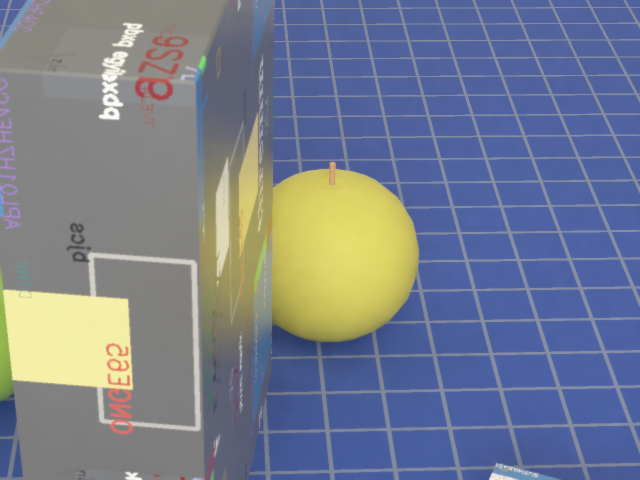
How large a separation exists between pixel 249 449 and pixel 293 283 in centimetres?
8.0

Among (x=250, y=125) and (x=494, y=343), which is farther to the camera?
(x=494, y=343)

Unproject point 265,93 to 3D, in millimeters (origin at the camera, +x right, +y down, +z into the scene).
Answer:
(-20, -54, 565)

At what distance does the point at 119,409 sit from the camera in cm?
46.5

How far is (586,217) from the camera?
0.782m

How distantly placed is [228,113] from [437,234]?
12.18 inches

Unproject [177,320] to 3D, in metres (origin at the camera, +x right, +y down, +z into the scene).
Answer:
(-0.042, 0.024, 0.445)

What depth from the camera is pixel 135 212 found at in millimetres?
427

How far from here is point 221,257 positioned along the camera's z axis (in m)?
0.478

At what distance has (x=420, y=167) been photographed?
0.822m

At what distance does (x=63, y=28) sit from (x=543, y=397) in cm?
30.8

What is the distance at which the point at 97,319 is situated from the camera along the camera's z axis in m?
0.448

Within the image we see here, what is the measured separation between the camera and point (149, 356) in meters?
0.453

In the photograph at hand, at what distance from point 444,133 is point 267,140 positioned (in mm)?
289

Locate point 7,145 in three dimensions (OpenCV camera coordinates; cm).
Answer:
(-8.6, -2.6, 41.9)

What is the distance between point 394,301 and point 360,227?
39mm

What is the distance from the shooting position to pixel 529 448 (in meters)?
0.625

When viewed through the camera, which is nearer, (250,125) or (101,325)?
(101,325)

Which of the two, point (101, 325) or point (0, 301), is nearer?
point (101, 325)

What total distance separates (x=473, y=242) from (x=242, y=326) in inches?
9.40

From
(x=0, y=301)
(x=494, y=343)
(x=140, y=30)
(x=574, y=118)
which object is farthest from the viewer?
(x=574, y=118)

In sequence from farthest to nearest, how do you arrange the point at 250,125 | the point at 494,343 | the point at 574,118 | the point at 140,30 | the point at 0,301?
the point at 574,118 → the point at 494,343 → the point at 0,301 → the point at 250,125 → the point at 140,30

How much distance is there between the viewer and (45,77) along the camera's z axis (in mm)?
407
